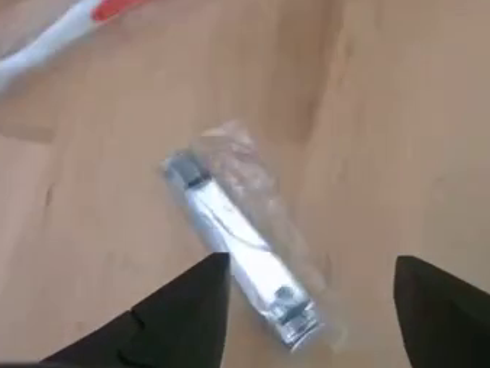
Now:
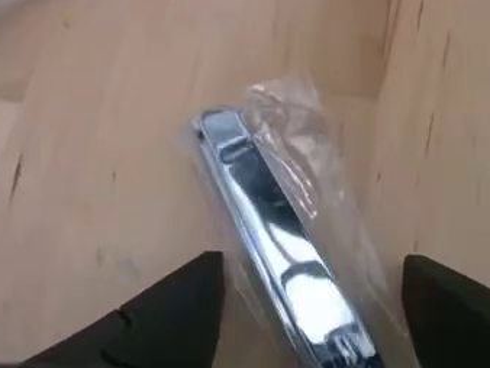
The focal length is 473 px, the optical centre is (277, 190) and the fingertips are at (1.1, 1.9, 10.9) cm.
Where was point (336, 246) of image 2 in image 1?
[277, 241]
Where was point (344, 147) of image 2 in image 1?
[279, 175]
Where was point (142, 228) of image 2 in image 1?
[138, 237]
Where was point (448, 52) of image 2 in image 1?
[357, 112]
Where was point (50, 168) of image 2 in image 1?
[71, 194]
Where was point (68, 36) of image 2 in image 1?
[83, 95]
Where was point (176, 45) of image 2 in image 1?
[162, 103]
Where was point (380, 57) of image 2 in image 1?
[309, 113]
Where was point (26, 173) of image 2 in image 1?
[55, 197]
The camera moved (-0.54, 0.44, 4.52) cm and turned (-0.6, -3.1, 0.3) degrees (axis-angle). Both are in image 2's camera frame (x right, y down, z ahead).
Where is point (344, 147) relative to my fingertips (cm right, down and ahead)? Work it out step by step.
Same point in image 1: (279, 175)
Lens distortion: small
Corrected for the turn = (279, 175) rotated by (0.6, 3.1, -0.3) degrees = (305, 170)
Disparity in x = 305 - 344 = -39 px
Pixels from centre = 305 - 277 = 28 px
Depth = (focal length · move right - pixels from centre · move ahead) / disparity = (473 · (-0.54) - 28 · 4.52) / (-39) = (-255.42 - 126.56) / (-39) = -381.98 / (-39) = 9.8 cm
Right of the camera = (x - centre x) · depth / focal length = (344 - 277) · 9.8 / 473 = 1.4 cm
Down from the camera = (y - centre y) · depth / focal length = (147 - 190) · 9.8 / 473 = -0.9 cm
From the fingertips = (right, down, depth) - fingertips = (1.4, -0.9, 9.8) - (1.1, 1.9, 10.9) = (0.3, -2.8, -1.1) cm
Between the fingers? no
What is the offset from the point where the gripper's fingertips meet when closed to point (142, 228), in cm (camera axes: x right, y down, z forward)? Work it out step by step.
Same point in image 1: (138, 237)
Lens distortion: small
Corrected for the turn = (138, 237) rotated by (0.6, 3.1, -0.3) degrees = (166, 232)
Disparity in x = 166 - 142 = 24 px
Pixels from centre = 166 - 277 = -111 px
Depth = (focal length · move right - pixels from centre · move ahead) / disparity = (473 · (-0.54) - (-111) · 4.52) / 24 = (-255.42 - (-501.72)) / 24 = 246.3 / 24 = 10.3 cm
Right of the camera = (x - centre x) · depth / focal length = (142 - 277) · 10.3 / 473 = -2.9 cm
Down from the camera = (y - centre y) · depth / focal length = (228 - 190) · 10.3 / 473 = 0.8 cm
From the fingertips = (right, down, depth) - fingertips = (-2.9, 0.8, 10.3) - (1.1, 1.9, 10.9) = (-4.0, -1.1, -0.6) cm
Between the fingers? maybe
